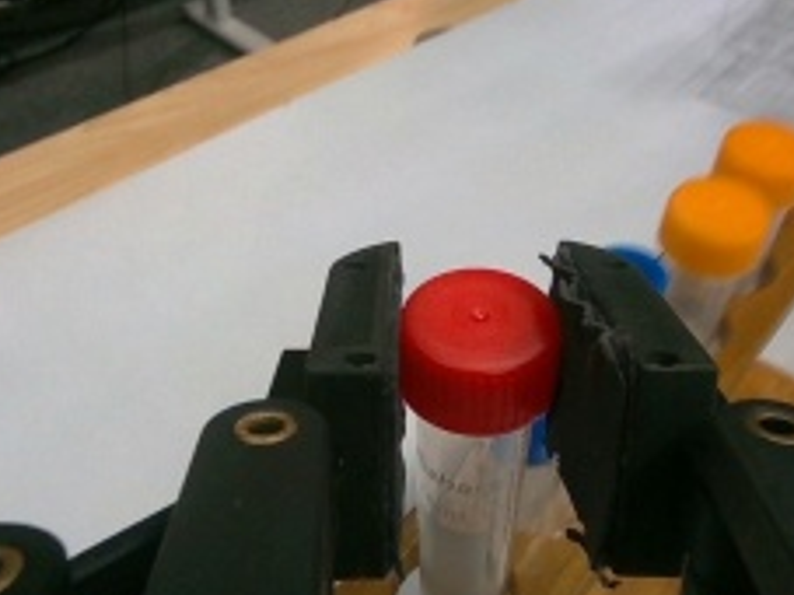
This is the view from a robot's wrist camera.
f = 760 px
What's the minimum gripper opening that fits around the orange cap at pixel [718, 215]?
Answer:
Looks like 2.2 cm.
